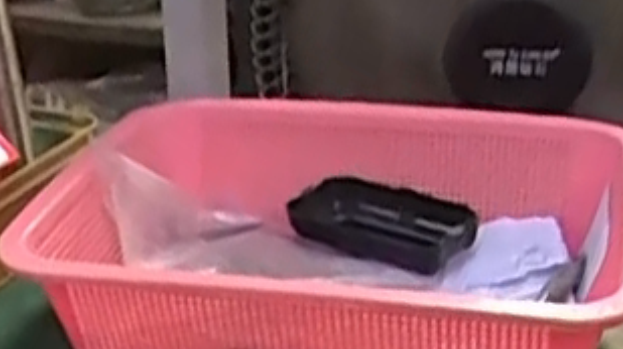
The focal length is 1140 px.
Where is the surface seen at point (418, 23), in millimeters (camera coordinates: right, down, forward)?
(69, -98, 743)

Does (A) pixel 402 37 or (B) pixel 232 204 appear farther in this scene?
(A) pixel 402 37

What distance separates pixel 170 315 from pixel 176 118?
0.609ft

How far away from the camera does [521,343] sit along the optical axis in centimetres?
47.2

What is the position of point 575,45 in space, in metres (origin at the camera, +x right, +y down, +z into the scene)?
(0.175, -0.085, 0.758)

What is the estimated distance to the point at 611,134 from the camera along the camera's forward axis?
2.063ft

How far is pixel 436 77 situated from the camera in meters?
0.772

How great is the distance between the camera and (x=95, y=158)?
0.605 metres

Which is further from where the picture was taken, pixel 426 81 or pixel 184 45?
pixel 426 81

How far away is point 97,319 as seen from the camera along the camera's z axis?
531mm

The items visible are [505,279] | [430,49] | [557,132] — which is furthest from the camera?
[430,49]

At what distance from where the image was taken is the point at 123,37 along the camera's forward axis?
1.958 meters

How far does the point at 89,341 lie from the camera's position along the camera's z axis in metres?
0.548

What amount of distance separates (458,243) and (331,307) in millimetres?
140

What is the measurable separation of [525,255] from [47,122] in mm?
336

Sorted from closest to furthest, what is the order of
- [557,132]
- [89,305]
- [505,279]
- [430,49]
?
[89,305]
[505,279]
[557,132]
[430,49]

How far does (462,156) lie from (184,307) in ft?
0.747

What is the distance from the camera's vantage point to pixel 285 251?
0.617 m

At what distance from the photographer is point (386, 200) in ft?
2.183

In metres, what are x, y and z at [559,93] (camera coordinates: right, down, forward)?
(0.181, -0.059, 0.834)

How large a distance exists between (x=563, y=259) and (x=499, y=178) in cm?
7.3

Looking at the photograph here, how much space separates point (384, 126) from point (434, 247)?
9.2 centimetres

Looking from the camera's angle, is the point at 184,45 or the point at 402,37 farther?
the point at 402,37
